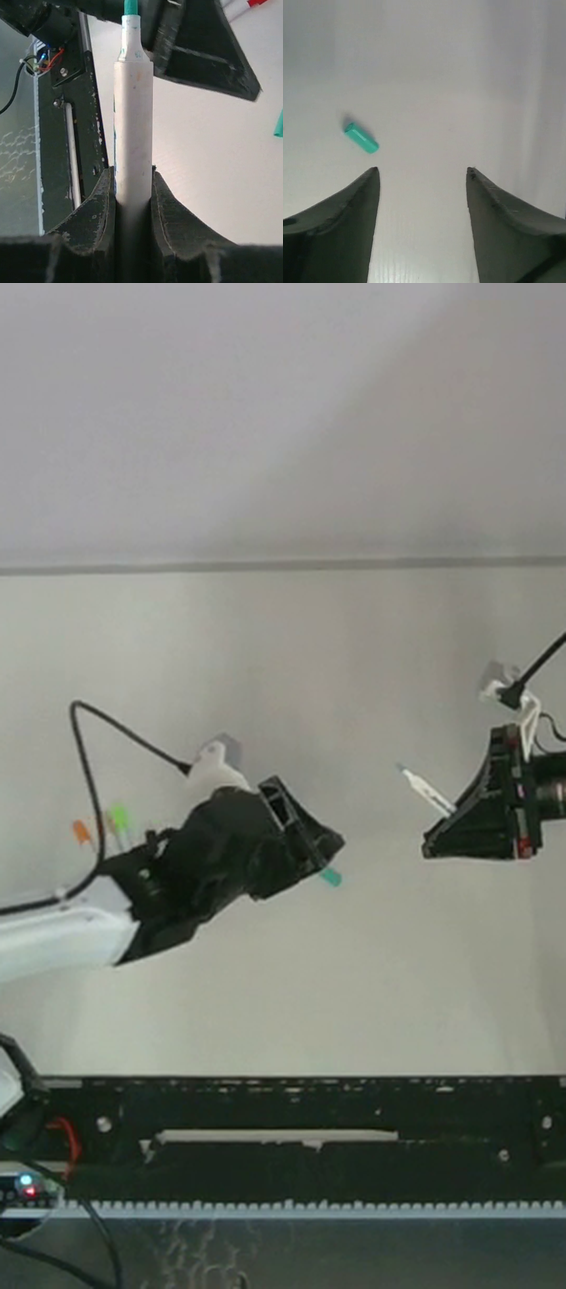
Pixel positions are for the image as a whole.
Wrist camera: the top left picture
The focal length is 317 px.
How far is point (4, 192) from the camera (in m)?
0.528
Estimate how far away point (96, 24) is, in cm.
54.9
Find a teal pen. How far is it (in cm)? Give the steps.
Position in the image: (133, 112)
Endpoints: (114, 153), (151, 153)
Apparent size = 151 − 114 = 37 px
Real size ≈ 1.2 cm
Depth = focal length × real size / apparent size = 317 × 1.2 / 37 = 10.3 cm
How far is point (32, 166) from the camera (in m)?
0.510
